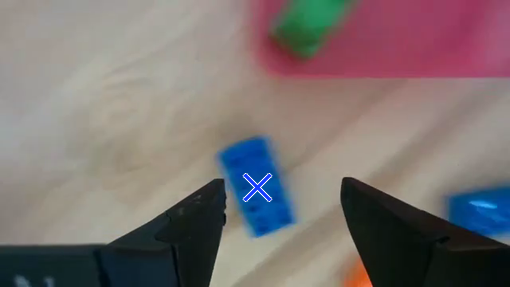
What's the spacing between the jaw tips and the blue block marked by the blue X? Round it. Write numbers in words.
Six centimetres
